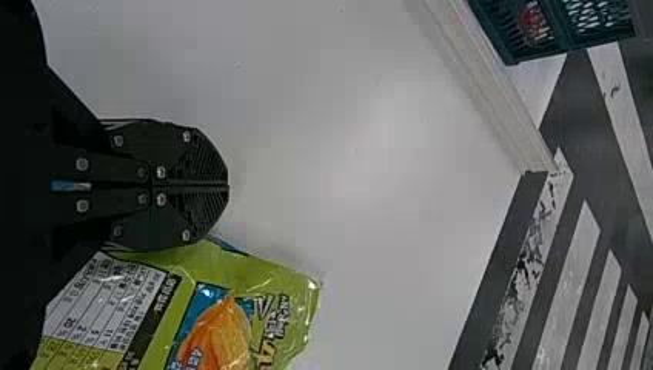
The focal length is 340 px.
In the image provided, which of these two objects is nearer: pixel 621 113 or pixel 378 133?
pixel 378 133

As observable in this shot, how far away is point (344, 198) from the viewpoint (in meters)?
0.28

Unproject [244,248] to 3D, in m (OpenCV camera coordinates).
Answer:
(-0.061, 0.045, 0.232)

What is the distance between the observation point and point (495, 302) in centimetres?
197.1

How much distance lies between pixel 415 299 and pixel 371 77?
0.740 feet

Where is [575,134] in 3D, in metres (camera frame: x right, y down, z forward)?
(1.834, -0.367, 2.498)

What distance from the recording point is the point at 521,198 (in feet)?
6.78

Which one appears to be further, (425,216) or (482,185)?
(482,185)

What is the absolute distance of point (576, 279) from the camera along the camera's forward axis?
273.9 cm

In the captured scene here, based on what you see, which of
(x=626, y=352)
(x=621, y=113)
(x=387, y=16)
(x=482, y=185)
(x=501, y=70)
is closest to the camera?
(x=387, y=16)

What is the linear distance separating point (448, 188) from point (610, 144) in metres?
3.57

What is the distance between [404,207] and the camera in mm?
325

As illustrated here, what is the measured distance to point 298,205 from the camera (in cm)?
25.5

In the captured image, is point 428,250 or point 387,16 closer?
point 387,16

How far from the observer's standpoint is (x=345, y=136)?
0.28 meters

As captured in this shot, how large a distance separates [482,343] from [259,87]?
2.16m

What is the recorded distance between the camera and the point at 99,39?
17.6cm

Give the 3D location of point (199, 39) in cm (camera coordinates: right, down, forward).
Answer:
(-8.2, -8.9, 20.6)

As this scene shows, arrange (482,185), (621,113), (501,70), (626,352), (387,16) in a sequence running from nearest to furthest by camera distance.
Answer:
(387,16)
(501,70)
(482,185)
(621,113)
(626,352)

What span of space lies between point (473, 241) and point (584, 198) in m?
2.99

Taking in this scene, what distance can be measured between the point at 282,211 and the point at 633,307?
533.3 cm

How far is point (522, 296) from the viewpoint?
7.137ft

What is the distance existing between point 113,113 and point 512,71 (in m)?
0.44
